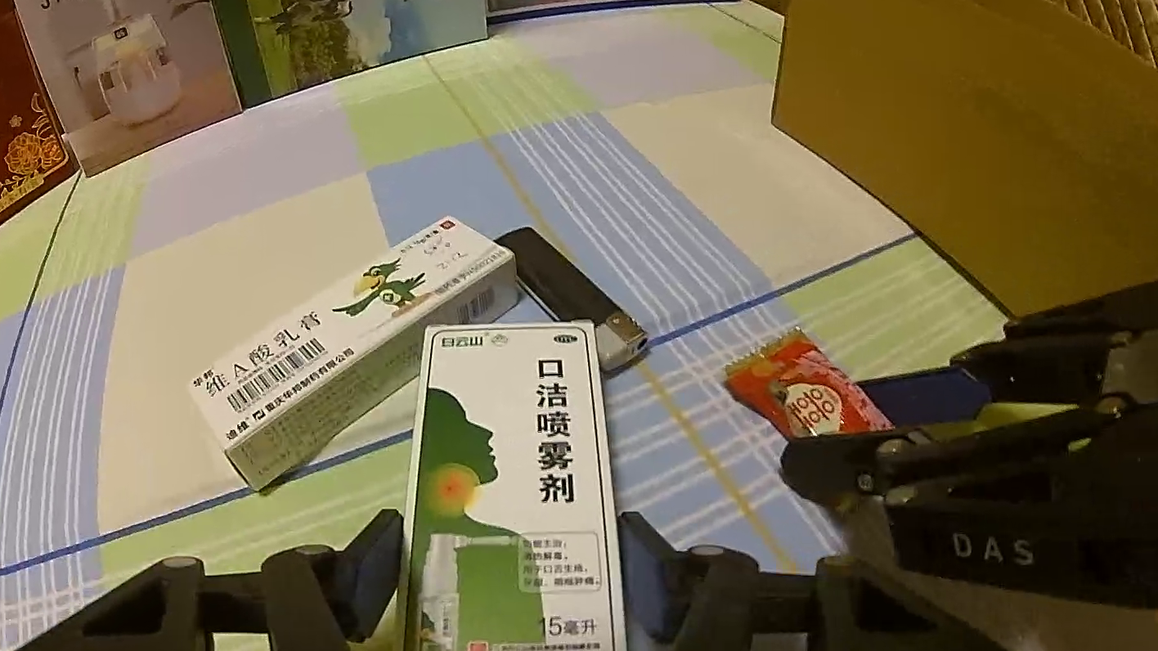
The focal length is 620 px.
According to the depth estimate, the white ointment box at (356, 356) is 198 millimetres from the camera.
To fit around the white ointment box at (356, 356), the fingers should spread 45 millimetres.
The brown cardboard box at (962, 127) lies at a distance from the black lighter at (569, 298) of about 208 millimetres.
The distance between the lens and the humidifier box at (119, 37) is 304 millimetres.
